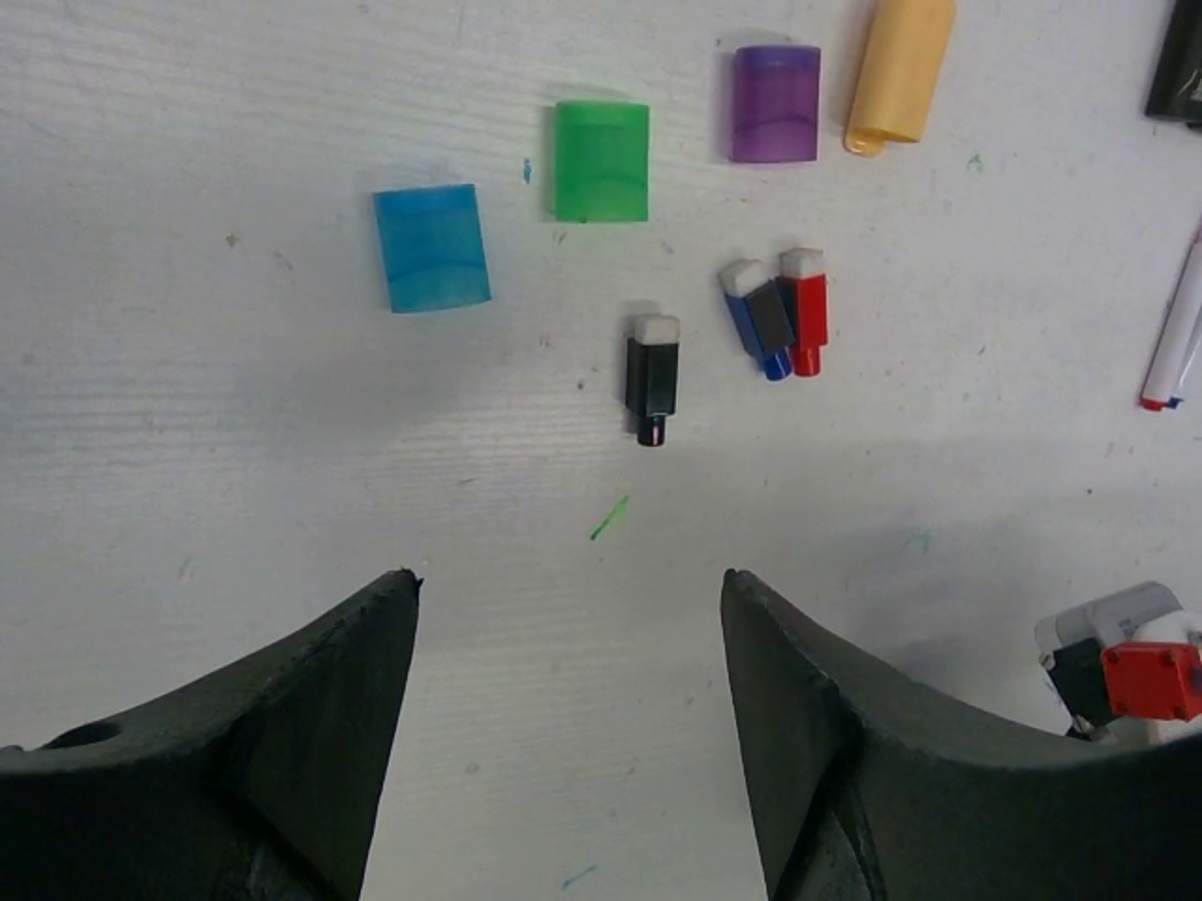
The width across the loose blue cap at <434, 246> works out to 25 millimeters.
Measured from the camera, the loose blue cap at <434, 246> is 186 millimeters away.
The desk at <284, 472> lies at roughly 205 millimeters from the camera.
